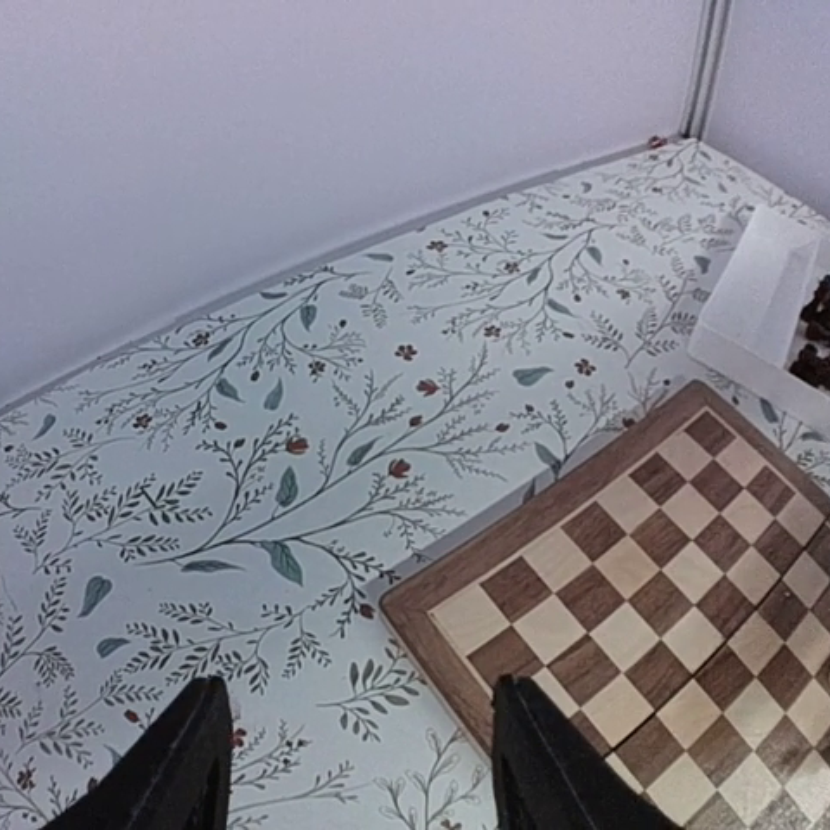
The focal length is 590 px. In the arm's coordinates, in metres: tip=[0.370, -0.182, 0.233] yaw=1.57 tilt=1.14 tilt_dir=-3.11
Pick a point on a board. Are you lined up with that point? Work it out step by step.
Board: at (616, 592)
Going straight down, the gripper lands at: (388, 781)
Gap right in the picture ≈ 0.130 m
Gap up in the picture ≈ 0.092 m
Picture right, in the arm's axes = (cos(yaw), sin(yaw)) = (cos(1.57), sin(1.57)) = (0.001, 1.000)
Picture up, in the arm's axes = (-sin(yaw), cos(yaw)) = (-1.000, 0.001)
Move = gap right · picture right + gap up · picture up = 0.130 · (0.001, 1.000) + 0.092 · (-1.000, 0.001) = (-0.092, 0.130) m
Goal = tip + move = (0.370, -0.182) + (-0.092, 0.130) = (0.278, -0.052) m
Length of the move = √((-0.092)² + 0.130²) = 0.159 m
Lined up (within 0.02 m)? 0.159 ≥ 0.02, so no
